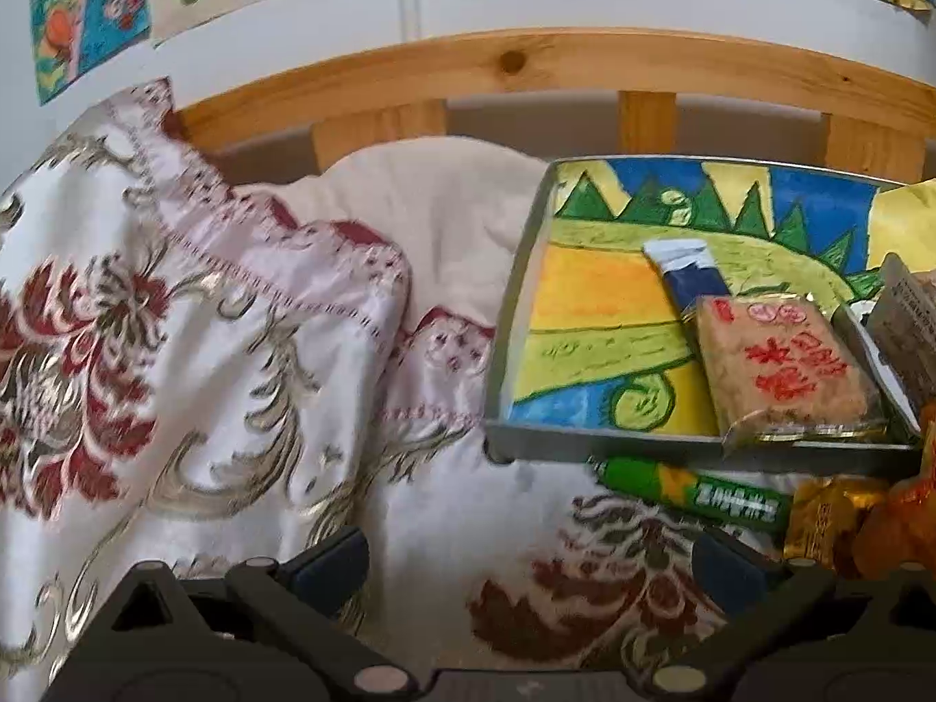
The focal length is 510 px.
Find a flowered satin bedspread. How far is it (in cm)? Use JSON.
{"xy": [185, 358], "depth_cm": 25.0}
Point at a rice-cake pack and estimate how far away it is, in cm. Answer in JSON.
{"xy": [781, 361], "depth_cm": 21.7}
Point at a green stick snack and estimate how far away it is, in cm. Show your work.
Pixel: (699, 491)
Edge pixels: (684, 513), (694, 471)
Size in the image = sqrt((694 - 684)^2 + (513 - 471)^2) = 43 px
True size: about 1.9 cm
Distance from the camera = focal length * true size / size in the image = 510 * 1.9 / 43 = 22.5 cm
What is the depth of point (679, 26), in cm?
35.0
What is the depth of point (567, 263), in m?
0.343
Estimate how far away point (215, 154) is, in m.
0.371
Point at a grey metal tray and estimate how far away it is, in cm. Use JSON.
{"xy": [664, 443], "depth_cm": 21.7}
